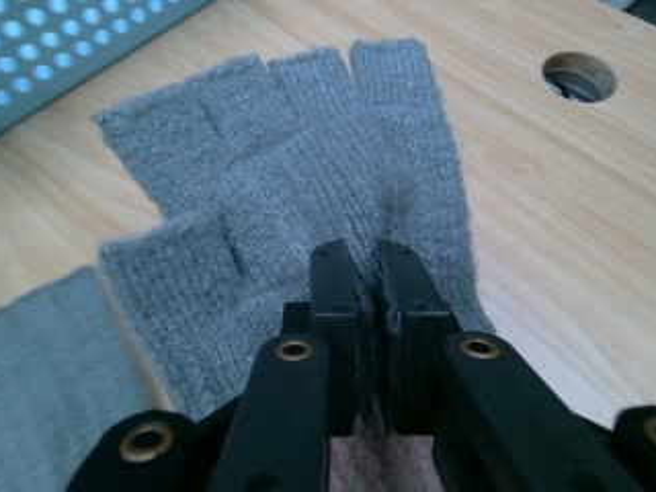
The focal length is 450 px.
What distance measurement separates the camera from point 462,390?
0.061 m

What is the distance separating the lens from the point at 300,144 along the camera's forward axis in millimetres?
117

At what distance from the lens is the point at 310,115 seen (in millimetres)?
121

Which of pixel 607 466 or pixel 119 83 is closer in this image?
pixel 607 466

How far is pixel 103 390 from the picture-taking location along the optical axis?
21.2 centimetres

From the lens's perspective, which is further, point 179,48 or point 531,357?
point 179,48

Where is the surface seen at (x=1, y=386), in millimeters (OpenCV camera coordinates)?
(-159, 68, 213)

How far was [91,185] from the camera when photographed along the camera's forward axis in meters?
0.269

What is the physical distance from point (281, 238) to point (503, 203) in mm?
193

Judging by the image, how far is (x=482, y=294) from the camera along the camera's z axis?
0.236 metres

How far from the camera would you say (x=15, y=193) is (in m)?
0.266

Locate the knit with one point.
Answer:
(341, 185)

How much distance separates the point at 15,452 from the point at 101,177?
6.05 inches

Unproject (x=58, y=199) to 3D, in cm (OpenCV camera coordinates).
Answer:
(-16.2, -2.8, 26.4)

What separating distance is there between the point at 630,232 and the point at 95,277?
0.299 meters

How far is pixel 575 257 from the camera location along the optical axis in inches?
9.68

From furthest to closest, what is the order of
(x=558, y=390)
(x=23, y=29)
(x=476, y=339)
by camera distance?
(x=23, y=29) → (x=558, y=390) → (x=476, y=339)

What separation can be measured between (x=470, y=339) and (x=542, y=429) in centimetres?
2.0
